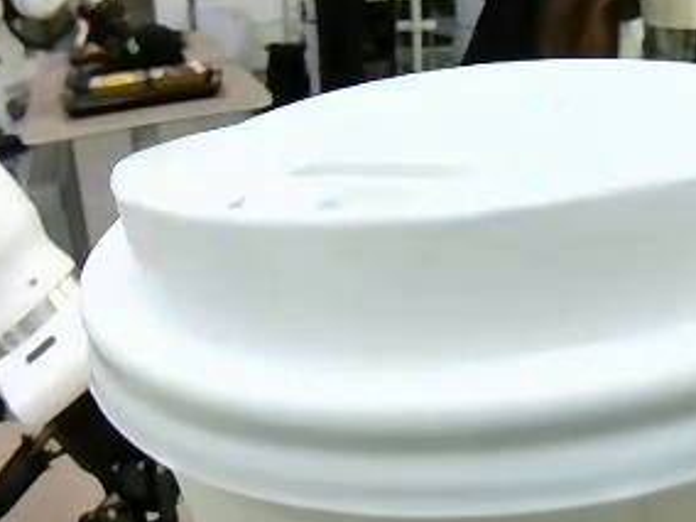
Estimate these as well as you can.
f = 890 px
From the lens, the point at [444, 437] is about 6 centimeters away.
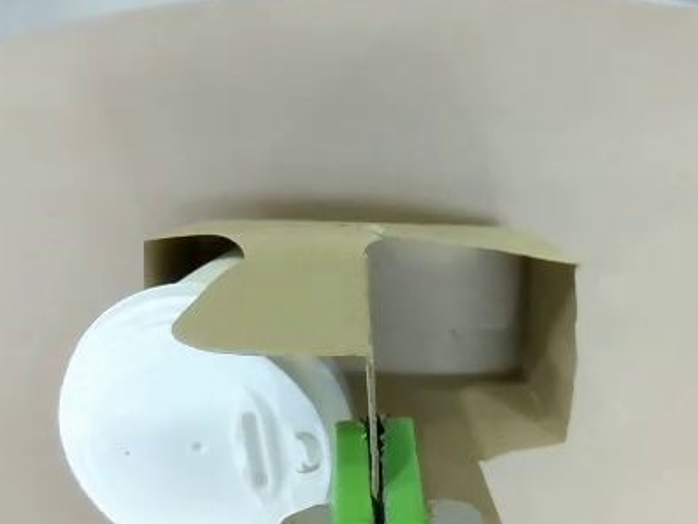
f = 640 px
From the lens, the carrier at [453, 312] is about 38 centimeters away.
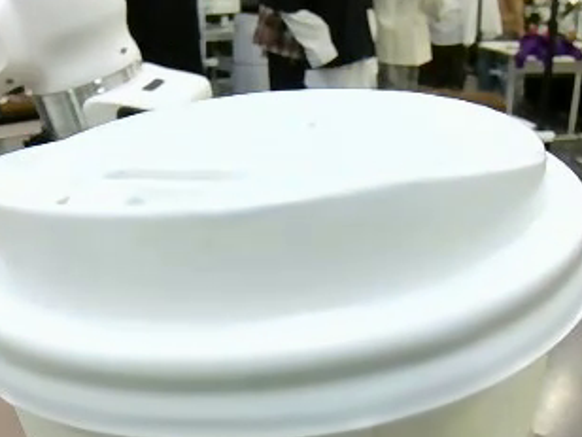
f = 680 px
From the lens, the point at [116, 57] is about 48 centimeters away.
